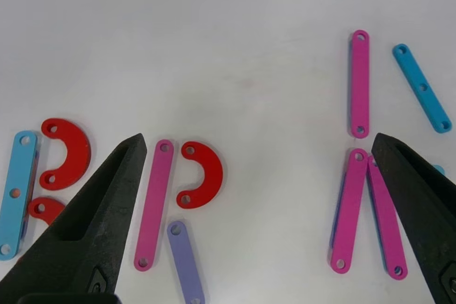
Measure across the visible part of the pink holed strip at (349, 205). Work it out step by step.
Actual span ≈ 13.0 cm
Edge pixels: (338, 273), (359, 148)
Span in the image = √((359 − 338)² + (273 − 148)²) = 127 px
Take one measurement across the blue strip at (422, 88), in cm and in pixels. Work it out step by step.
Actual span ≈ 11.9 cm
Edge pixels: (398, 45), (446, 131)
Span in the image = √((446 − 398)² + (131 − 45)²) = 98 px
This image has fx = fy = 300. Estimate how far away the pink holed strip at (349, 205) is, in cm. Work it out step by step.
Depth = focal length × actual span / span in the image = 300 × 13.0 / 127 = 30.7 cm
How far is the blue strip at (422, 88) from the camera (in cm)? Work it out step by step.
Depth = focal length × actual span / span in the image = 300 × 11.9 / 98 = 36.4 cm
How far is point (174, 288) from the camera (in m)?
0.287
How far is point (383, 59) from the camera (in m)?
0.364
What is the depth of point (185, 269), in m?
0.287
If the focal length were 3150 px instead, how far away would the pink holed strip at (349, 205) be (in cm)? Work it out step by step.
Depth = focal length × actual span / span in the image = 3150 × 13.0 / 127 = 322.4 cm
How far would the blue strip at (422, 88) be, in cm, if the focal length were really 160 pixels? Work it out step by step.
Depth = focal length × actual span / span in the image = 160 × 11.9 / 98 = 19.4 cm
